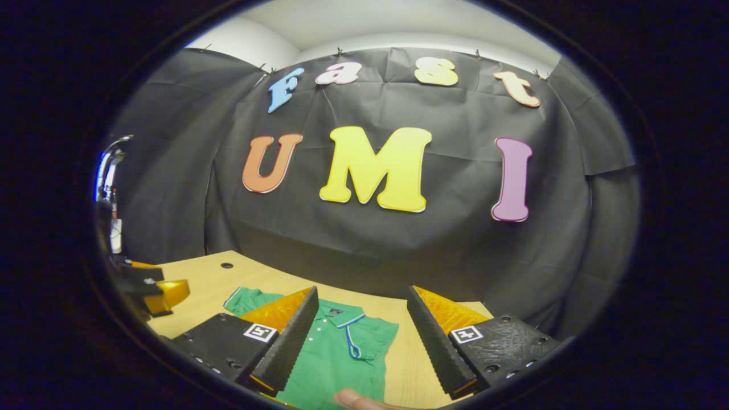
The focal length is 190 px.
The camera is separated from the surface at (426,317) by 0.090 m.
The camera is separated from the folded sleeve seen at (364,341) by 0.324 m.
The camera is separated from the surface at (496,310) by 0.452 m.
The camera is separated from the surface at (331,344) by 0.304 m.
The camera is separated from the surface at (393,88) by 0.599 m.
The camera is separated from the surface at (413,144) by 0.550 m.
